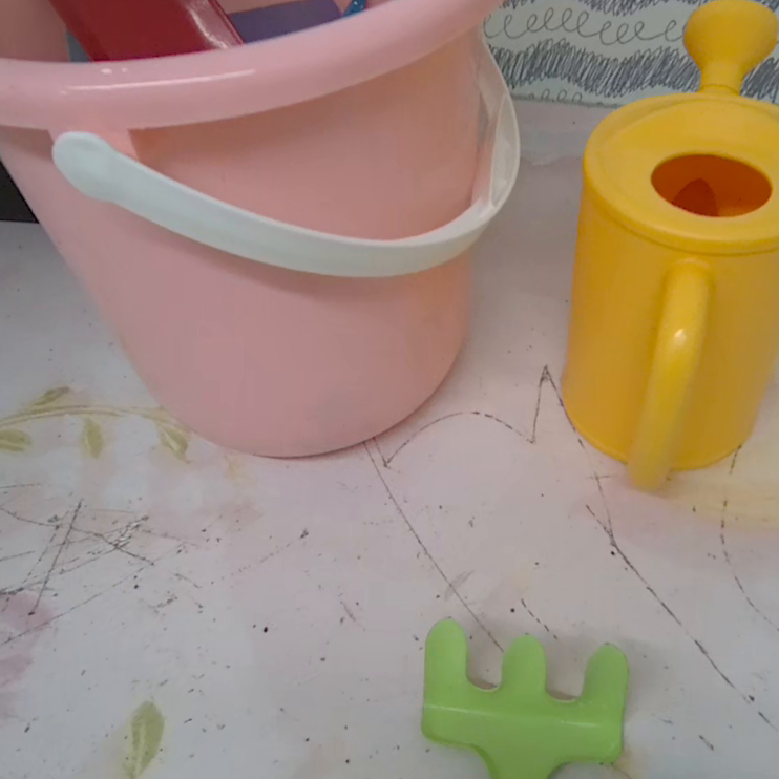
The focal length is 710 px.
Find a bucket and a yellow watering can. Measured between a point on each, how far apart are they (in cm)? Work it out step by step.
Bucket: at (262, 192), depth ≈ 21.3 cm
Yellow watering can: at (711, 174), depth ≈ 26.8 cm
Difference in the image plane ≈ 15.7 cm
Depth difference = 26.8 - 21.3 = 5.5 cm
Straight-line distance = √(difference in the image plane² + depth difference²) = √(15.7² + 5.5²) = 16.6 cm
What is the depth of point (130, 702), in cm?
27.4
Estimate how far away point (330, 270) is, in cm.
22.0
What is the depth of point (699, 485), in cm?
32.4
